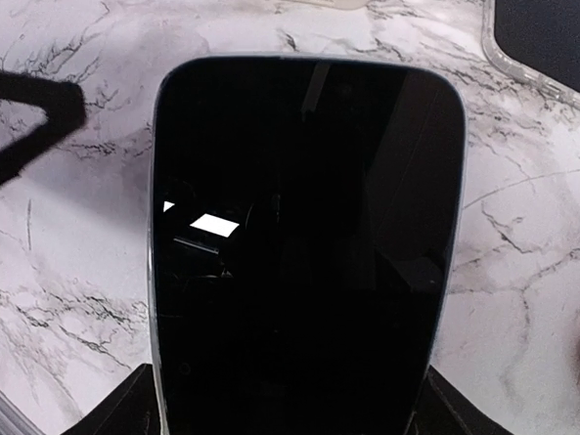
From this vantage point, how far off is the spot at pixel (401, 252) in inches? I'd estimate 2.8 inches.
What's the camera's distance to the phone at (304, 236) in inches? Somewhere near 2.8 inches.
What's the camera's distance to the spot at pixel (50, 27) in inches? I'd estimate 6.5 inches.
Find the distance between the phone at (304, 236) and the spot at pixel (401, 252). In inches, please. About 0.9 inches.
Tell me the distance from the viewpoint to the spot at pixel (228, 110). In inches, please. Roughly 2.7 inches from the viewpoint.
What is the depth value of the spot at pixel (170, 232) in inches? 2.9 inches or so.
